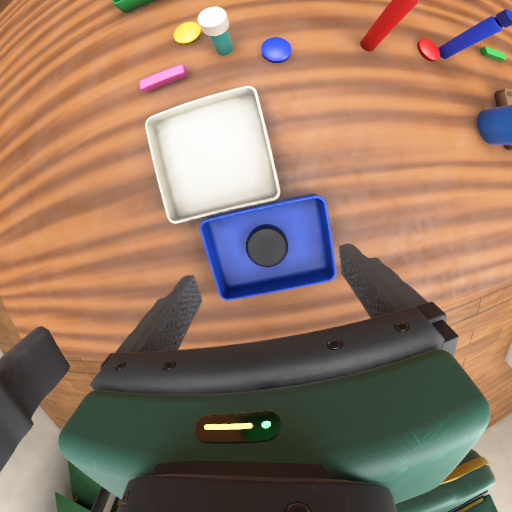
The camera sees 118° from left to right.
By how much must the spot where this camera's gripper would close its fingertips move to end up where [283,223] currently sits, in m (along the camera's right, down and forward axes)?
(0.024, -0.053, 0.107)

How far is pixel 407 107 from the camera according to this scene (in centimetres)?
23.7

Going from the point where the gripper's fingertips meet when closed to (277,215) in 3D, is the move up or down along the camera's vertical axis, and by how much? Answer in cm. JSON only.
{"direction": "up", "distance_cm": 6.2}

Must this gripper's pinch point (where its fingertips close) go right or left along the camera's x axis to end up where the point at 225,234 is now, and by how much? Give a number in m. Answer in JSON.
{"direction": "left", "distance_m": 0.046}

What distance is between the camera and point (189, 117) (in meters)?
0.256

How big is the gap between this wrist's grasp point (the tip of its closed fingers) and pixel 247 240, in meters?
0.108

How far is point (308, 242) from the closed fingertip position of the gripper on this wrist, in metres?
0.129

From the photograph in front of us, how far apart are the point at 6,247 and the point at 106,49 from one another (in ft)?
1.402

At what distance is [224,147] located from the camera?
267 mm

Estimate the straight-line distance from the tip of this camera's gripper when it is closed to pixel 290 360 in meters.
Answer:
0.123

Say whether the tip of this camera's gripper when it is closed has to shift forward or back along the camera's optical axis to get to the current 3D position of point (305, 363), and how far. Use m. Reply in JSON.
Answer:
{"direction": "back", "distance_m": 0.125}

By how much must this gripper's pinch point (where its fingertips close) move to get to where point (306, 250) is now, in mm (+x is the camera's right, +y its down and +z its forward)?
(53, -21, 116)

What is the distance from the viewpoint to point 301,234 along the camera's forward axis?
0.295 metres

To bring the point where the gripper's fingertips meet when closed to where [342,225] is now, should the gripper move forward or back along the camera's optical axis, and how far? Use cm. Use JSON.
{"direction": "forward", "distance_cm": 10.7}

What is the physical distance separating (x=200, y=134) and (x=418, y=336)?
0.286 m

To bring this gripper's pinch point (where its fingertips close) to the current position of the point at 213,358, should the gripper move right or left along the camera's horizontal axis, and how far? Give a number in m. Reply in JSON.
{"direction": "left", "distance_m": 0.022}

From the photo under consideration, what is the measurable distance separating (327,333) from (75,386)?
2.537 meters

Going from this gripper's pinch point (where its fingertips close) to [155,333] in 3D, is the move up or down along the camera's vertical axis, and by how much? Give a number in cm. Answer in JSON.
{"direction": "down", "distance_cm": 2.6}

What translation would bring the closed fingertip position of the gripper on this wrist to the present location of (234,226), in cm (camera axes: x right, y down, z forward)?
(-3.5, -5.0, 11.2)

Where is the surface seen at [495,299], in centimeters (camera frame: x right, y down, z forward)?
(167.3, 30.4, 114.6)
